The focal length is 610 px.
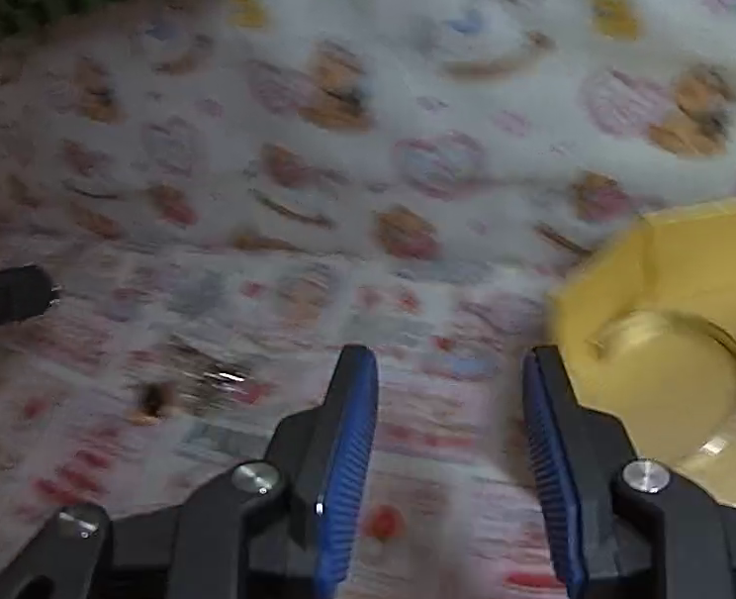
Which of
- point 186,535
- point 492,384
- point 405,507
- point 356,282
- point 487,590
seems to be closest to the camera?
point 186,535

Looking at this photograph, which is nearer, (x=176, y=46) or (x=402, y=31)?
(x=402, y=31)

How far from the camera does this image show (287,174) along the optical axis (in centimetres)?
26.1

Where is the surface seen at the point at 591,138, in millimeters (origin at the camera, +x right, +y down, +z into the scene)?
(78, -56, 197)

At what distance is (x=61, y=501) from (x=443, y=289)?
181 millimetres

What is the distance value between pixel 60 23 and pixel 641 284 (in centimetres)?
28.0

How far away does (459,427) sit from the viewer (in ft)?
0.66

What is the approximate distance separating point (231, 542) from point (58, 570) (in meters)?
0.02

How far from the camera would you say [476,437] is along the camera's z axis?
197 millimetres

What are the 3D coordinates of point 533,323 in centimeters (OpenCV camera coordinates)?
(6.3, 1.0, 22.6)

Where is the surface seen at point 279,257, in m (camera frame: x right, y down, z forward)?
(-0.043, -0.019, 0.289)

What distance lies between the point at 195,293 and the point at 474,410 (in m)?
0.15

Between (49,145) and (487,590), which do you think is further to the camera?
(49,145)

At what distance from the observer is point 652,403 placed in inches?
7.14

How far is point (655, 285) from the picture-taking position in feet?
0.69

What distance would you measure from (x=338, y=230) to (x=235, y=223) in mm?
59

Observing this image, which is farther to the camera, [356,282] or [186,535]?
[356,282]

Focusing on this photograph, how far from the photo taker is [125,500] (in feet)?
0.69

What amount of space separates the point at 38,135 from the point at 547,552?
323 mm

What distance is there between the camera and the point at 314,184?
0.26 meters

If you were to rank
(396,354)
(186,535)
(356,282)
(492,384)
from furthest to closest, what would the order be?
(356,282) > (396,354) > (492,384) > (186,535)

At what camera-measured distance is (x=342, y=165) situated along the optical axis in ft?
0.80

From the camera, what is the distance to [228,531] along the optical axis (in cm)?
7.6
